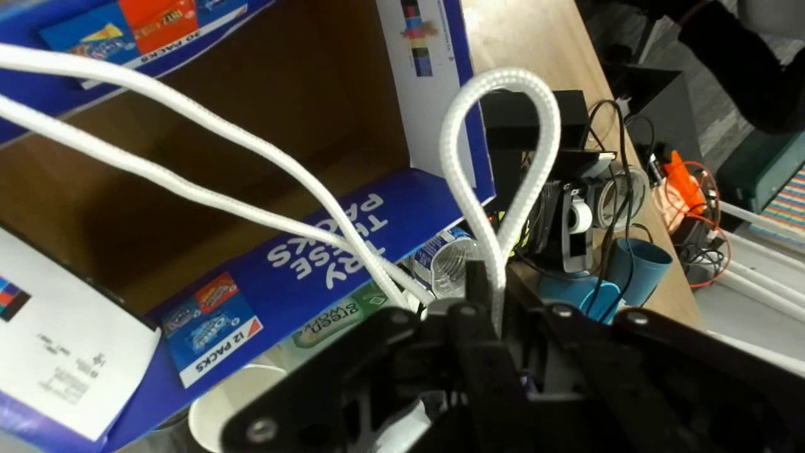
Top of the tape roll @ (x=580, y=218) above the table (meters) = 0.048
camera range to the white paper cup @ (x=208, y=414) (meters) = 0.391
